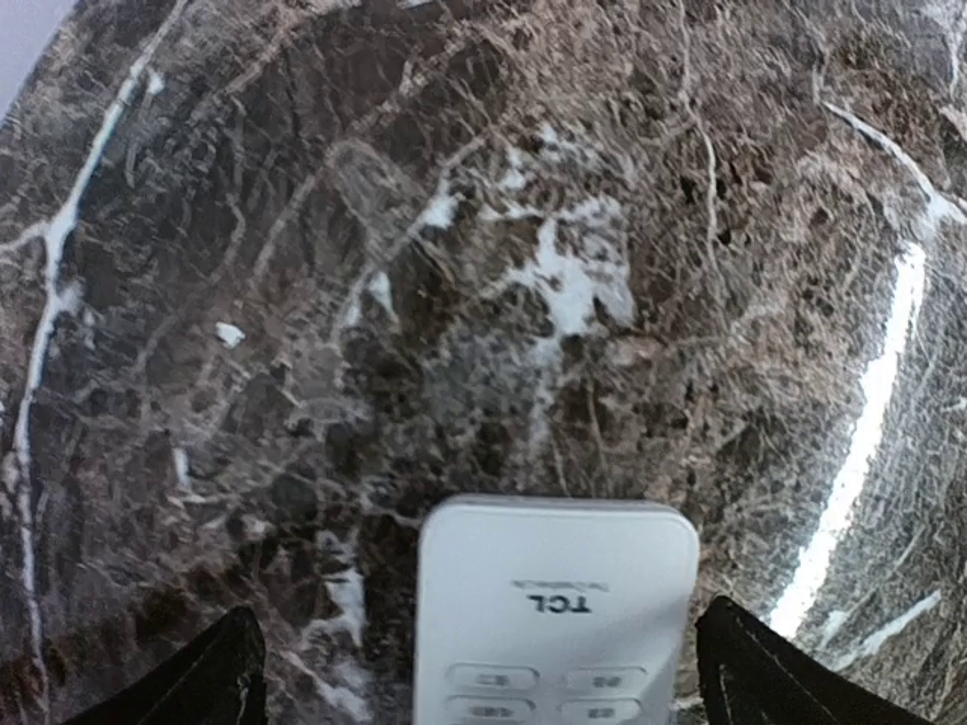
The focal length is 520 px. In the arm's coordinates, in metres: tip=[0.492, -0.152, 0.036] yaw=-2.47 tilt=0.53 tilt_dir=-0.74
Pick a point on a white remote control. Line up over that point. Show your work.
White remote control: at (552, 600)
Spot straight below the gripper: (483, 637)
Error right in the image ≈ 0.013 m
Error up in the image ≈ 0.008 m
Image right, in the arm's axes = (cos(yaw), sin(yaw)) = (cos(-2.47), sin(-2.47)) = (-0.783, -0.622)
Image up, in the arm's axes = (-sin(yaw), cos(yaw)) = (0.622, -0.783)
Move = error right × image right + error up × image up = 0.013 × (-0.783, -0.622) + 0.008 × (0.622, -0.783) = (-0.005, -0.014) m
New position = tip + move = (0.492, -0.152) + (-0.005, -0.014) = (0.487, -0.166) m
Length of the move = √((-0.005)² + (-0.014)²) = 0.015 m
Already lined up (within 0.02 m)? 0.015 < 0.02, so yes
